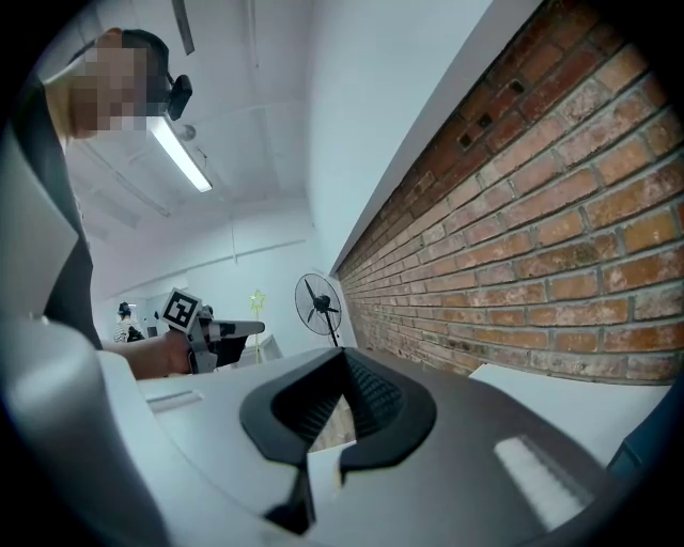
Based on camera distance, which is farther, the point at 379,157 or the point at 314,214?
the point at 314,214

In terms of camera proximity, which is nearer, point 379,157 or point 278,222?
point 379,157

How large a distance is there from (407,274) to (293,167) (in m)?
2.445

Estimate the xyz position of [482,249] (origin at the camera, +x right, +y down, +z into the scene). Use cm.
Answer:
(37.0, -6.1, 35.1)

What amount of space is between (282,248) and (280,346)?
5.253ft

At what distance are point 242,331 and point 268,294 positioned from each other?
2.407 meters

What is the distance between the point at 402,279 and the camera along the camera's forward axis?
0.785m

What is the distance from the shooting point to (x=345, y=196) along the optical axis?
84.9 centimetres

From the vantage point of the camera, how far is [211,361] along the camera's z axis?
0.213m

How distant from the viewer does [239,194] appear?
7.865 ft

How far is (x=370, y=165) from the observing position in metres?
0.523

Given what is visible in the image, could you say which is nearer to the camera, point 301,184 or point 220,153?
point 220,153

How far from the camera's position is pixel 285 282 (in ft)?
8.171

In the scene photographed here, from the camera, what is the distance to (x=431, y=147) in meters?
0.400

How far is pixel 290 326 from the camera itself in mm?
2393

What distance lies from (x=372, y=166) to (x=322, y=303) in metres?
1.652

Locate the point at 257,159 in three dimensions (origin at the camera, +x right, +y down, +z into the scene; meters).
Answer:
(-1.237, -1.593, 1.840)
